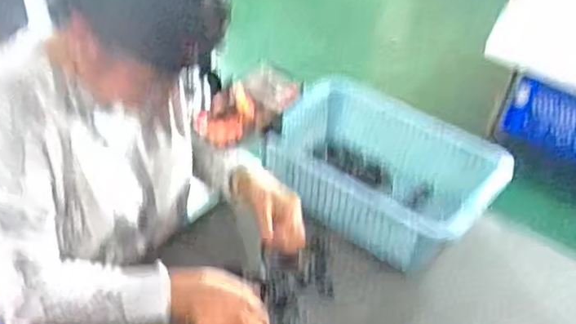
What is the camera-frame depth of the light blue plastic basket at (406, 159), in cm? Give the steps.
Edges: (285, 111), (471, 225)
Actual span across the line of sight ≈ 40.0 cm
Span in pixels = √((471 − 285)² + (225 − 111)²) = 218 px
Focal length ≈ 610 px
Distance from the camera = focal length × actual span / span in pixels = 610 × 40.0 / 218 = 111.9 cm
